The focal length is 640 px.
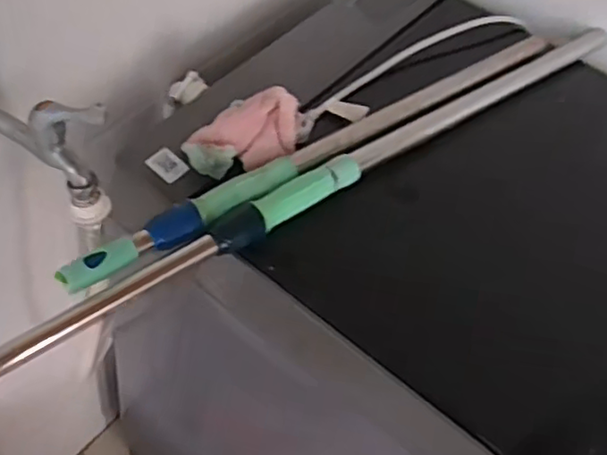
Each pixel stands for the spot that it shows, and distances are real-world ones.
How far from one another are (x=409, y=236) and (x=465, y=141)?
12.9 centimetres

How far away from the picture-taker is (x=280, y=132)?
0.658 meters

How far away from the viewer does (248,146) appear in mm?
647

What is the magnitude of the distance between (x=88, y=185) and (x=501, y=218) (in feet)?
1.340

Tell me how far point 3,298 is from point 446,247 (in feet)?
1.678

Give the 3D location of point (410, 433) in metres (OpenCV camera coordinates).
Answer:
(0.195, 0.392, 1.265)

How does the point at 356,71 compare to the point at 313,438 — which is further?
the point at 313,438

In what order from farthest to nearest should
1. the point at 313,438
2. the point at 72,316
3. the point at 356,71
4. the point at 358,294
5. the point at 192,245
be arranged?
the point at 313,438
the point at 356,71
the point at 358,294
the point at 192,245
the point at 72,316

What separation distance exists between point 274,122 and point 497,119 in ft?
0.800

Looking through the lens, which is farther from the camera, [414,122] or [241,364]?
[241,364]

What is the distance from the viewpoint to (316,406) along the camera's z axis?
130.9 centimetres

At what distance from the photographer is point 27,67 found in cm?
58.2

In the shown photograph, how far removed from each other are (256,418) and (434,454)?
1.132 ft

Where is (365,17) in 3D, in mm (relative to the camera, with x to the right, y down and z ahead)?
(70, -263, 864)

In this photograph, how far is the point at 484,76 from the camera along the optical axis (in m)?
0.779

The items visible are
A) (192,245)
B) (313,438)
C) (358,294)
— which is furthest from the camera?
(313,438)

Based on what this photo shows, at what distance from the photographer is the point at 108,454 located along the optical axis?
1.281 metres

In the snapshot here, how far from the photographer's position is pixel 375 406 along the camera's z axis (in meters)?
1.289

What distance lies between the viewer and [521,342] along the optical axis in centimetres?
62.6

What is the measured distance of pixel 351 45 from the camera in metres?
0.826

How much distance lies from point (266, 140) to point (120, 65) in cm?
20.5

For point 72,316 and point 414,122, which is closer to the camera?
point 72,316

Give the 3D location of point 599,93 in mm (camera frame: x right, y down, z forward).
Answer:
(307, -141, 786)
